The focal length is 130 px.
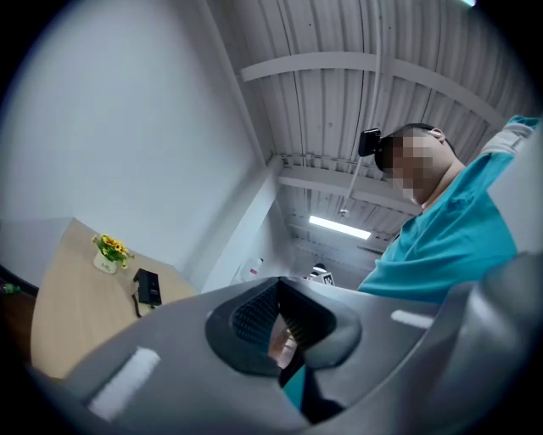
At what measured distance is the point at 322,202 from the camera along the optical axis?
2.503 metres

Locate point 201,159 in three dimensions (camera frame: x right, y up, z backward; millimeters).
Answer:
(-648, 525, -1030)

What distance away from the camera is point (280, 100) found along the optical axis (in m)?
1.215

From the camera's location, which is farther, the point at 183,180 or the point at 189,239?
the point at 189,239

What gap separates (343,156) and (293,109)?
2.879 ft

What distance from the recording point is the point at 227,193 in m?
1.438

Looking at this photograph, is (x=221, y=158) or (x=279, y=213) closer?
(x=221, y=158)

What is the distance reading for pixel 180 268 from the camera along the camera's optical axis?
1.083 meters

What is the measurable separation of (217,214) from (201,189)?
13.84 inches

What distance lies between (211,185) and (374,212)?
2637mm

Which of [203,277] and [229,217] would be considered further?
[229,217]

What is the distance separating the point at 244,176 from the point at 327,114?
4.085 ft

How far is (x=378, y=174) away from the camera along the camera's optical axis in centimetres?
142.9

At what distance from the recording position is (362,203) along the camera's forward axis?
6.525 feet

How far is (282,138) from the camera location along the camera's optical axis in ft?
5.529

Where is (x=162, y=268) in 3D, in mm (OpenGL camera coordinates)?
(-845, -402, -768)

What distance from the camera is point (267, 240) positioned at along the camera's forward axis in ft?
9.010

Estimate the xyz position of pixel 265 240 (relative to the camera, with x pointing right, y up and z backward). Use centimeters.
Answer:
(-13.6, -51.0, -266.0)

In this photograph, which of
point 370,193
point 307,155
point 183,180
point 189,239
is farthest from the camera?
point 307,155

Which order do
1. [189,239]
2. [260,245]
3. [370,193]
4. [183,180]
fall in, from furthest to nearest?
1. [260,245]
2. [370,193]
3. [189,239]
4. [183,180]

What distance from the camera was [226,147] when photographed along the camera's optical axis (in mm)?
1224

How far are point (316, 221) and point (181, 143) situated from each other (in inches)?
83.49

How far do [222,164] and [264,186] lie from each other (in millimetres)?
629
